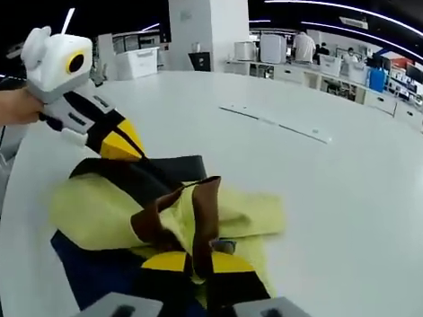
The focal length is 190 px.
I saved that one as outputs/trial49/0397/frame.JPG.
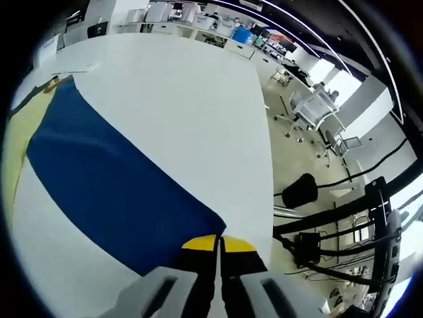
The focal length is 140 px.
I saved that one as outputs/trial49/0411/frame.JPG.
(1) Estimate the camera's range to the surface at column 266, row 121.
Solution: roughly 25.3 centimeters
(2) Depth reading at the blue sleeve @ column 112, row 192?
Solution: roughly 9.9 centimeters
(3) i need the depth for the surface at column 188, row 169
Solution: roughly 14.2 centimeters
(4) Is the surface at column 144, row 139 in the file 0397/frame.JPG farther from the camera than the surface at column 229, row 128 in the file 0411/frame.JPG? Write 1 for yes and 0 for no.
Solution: 1
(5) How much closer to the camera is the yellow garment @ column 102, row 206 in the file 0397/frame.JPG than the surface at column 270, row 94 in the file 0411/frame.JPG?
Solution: 231.9 centimeters
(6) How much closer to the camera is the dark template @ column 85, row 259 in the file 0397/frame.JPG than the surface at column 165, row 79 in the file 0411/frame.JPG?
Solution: 8.2 centimeters
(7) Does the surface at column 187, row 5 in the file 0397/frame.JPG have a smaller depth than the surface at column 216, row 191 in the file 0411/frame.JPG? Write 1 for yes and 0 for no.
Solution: 0
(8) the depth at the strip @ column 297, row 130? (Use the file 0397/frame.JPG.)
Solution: roughly 37.5 centimeters
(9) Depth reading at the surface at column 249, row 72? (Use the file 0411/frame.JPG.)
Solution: roughly 40.4 centimeters
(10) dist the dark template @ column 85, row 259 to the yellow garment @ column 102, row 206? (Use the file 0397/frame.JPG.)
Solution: roughly 5.6 centimeters
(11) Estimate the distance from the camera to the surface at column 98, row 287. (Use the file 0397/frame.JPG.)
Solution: roughly 10.9 centimeters
